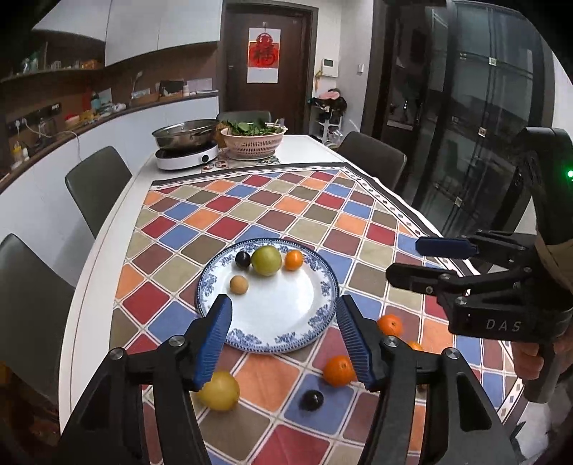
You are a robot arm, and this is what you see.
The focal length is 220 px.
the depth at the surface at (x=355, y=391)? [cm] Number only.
21.9
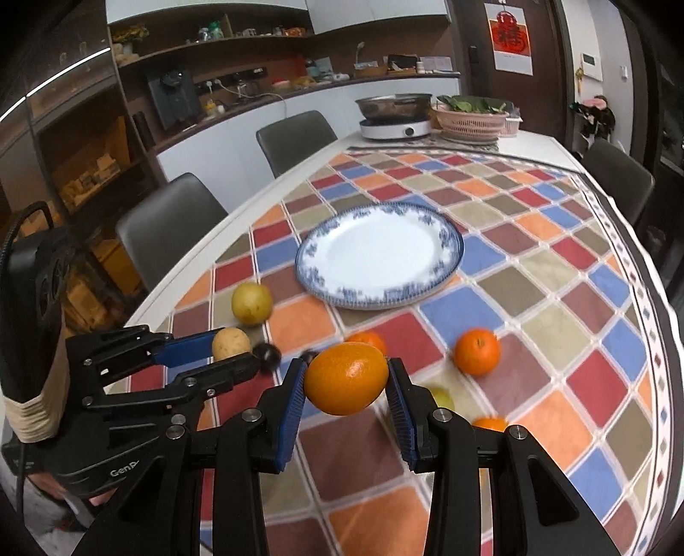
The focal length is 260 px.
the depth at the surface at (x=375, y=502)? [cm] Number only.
14.6
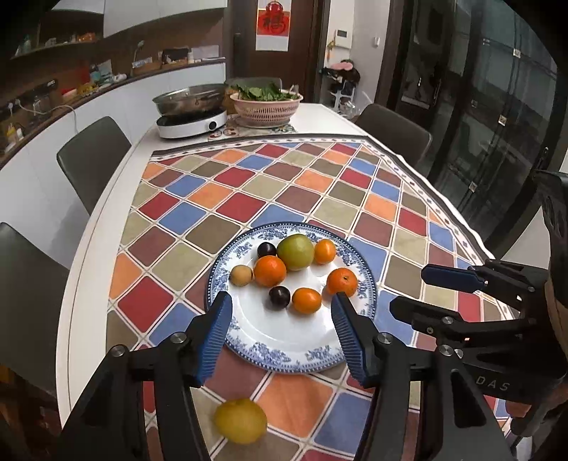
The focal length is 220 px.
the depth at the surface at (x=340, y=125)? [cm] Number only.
75.2
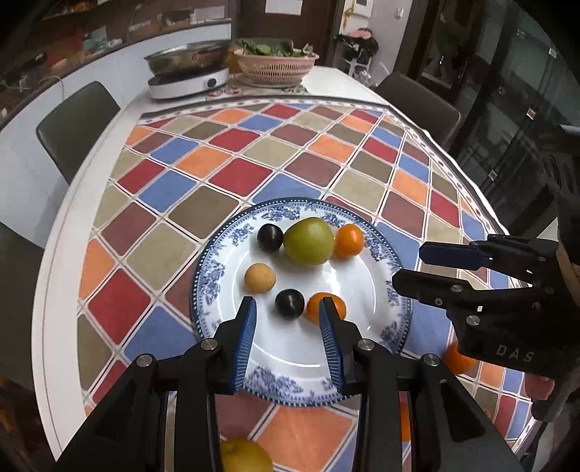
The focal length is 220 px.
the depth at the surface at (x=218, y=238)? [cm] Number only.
22.1
